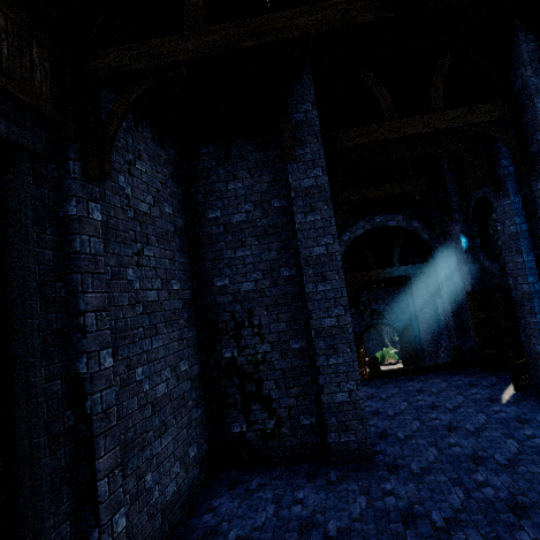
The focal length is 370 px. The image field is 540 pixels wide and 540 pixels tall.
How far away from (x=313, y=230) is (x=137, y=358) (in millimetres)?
4091

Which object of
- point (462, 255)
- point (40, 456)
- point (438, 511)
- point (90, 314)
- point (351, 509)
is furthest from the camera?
point (462, 255)

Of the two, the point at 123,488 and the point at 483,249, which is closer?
the point at 123,488

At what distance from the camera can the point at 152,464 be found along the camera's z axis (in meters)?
5.81

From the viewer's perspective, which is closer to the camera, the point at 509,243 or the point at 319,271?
the point at 319,271

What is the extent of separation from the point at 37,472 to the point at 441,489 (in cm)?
562

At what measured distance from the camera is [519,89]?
7436mm

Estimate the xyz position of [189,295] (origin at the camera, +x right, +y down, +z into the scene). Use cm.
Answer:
(-168, 50, 804)

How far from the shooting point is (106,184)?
5556 millimetres

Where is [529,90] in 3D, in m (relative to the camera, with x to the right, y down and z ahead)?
(5.44, -3.78, 7.13)

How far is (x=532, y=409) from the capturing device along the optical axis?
8333 millimetres

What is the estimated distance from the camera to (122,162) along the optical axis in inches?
239

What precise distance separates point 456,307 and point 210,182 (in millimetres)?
11945

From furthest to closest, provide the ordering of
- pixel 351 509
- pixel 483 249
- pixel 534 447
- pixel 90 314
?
1. pixel 483 249
2. pixel 534 447
3. pixel 351 509
4. pixel 90 314

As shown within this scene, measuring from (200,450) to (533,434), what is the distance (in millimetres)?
6578

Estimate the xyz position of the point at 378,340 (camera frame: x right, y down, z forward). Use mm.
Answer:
(14761, 9294, 49433)

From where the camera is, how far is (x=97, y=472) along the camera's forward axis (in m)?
4.59

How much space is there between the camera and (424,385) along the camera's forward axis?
1160cm

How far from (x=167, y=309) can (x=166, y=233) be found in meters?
1.49

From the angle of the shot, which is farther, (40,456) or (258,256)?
(258,256)

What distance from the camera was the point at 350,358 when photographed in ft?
24.4

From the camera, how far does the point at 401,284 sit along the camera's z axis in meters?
25.0

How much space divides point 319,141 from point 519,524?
7.16 meters
